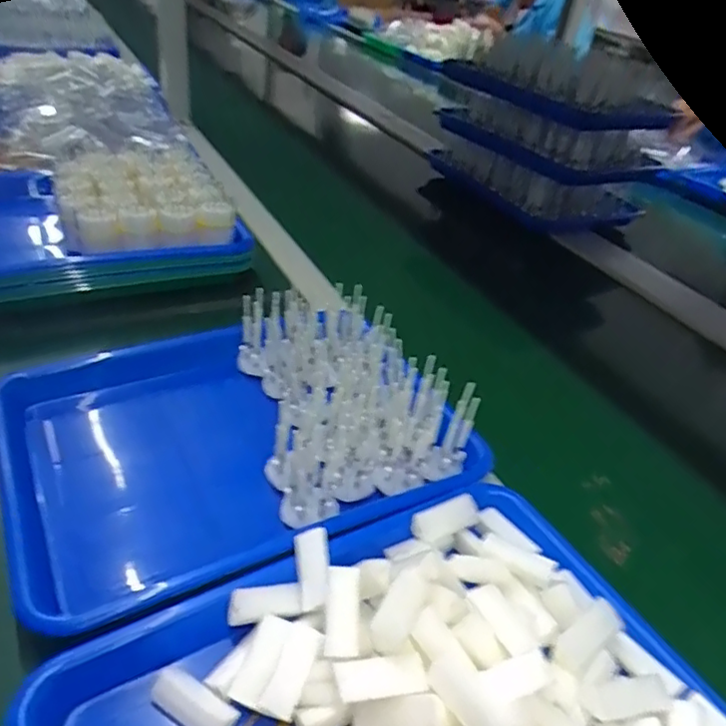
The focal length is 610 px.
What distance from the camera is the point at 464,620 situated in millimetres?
336

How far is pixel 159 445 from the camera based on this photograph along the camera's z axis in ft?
1.595

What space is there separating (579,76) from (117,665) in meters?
0.871

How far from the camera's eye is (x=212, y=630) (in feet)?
1.157

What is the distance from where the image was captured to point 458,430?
46.4 centimetres

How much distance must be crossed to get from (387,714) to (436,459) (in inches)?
8.05

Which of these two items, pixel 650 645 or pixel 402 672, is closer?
pixel 402 672

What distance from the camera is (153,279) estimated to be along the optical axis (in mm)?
647

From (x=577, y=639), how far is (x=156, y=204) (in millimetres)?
566

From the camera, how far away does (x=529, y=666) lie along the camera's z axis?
1.035ft

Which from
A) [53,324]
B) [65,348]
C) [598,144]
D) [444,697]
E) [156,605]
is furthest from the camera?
[598,144]

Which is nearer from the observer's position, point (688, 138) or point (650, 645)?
point (650, 645)

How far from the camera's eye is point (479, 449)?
477mm

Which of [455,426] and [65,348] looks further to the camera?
[65,348]

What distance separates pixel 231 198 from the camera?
2.232 ft

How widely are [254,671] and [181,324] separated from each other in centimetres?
41.4

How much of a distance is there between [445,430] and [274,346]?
18.5 cm

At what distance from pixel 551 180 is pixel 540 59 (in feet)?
0.599

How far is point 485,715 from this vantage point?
0.301 meters

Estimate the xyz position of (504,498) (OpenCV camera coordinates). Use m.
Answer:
(0.101, 0.097, 0.440)

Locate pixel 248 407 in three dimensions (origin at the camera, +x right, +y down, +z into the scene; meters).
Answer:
(-0.098, 0.038, 0.526)

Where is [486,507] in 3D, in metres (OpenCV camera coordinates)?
(0.089, 0.104, 0.443)

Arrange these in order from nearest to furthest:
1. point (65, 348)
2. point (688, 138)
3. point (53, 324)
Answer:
1. point (65, 348)
2. point (53, 324)
3. point (688, 138)
